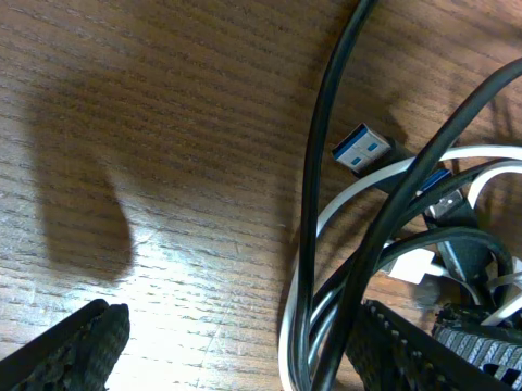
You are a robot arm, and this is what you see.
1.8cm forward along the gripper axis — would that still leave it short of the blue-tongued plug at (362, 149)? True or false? true
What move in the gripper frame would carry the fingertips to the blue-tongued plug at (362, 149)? right 4.0cm / up 3.7cm / forward 3.5cm
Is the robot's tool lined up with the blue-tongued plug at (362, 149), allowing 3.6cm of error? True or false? false
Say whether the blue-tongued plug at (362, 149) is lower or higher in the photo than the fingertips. higher
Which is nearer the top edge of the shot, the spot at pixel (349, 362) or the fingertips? the fingertips
